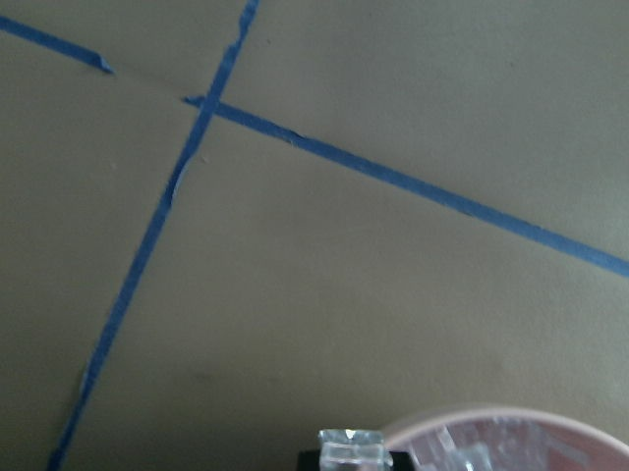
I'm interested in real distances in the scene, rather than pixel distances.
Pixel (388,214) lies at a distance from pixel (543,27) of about 7 inches.
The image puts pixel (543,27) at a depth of 12 inches.
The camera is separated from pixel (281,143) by 12 inches.
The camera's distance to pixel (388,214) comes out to 12 inches.
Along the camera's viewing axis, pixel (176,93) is 13 inches out.
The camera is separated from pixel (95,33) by 13 inches.
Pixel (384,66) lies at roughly 13 inches from the camera.
